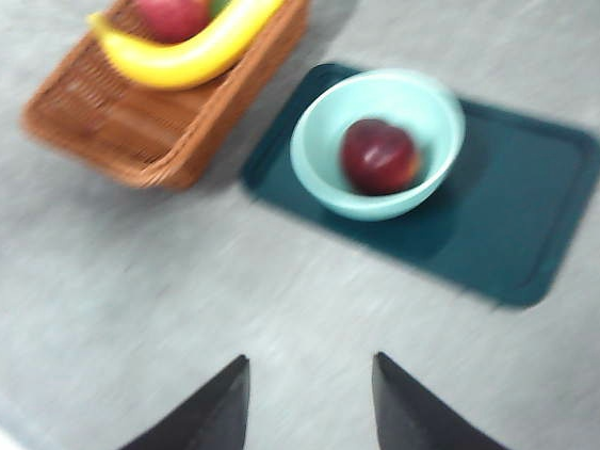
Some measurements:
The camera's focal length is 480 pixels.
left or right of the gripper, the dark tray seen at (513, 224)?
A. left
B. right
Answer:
B.
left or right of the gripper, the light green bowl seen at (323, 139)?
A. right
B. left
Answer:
A.
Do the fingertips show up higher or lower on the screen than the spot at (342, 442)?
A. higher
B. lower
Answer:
A.
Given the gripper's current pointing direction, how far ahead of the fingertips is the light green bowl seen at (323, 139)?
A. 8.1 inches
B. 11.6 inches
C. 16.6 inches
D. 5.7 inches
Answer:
B.
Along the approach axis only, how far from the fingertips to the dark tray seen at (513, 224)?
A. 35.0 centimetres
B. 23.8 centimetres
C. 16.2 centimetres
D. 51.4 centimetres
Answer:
B.
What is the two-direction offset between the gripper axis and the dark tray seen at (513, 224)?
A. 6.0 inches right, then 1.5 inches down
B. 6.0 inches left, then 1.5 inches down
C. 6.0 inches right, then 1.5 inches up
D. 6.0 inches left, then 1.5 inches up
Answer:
A.
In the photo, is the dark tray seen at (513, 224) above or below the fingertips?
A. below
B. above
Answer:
B.
